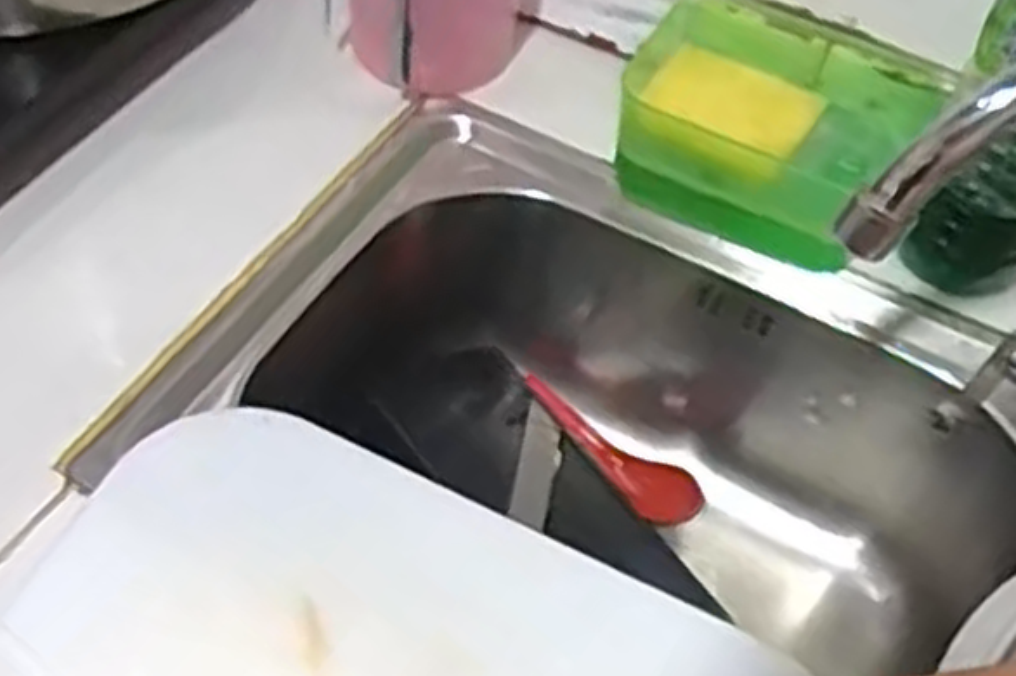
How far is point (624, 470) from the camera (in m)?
0.773
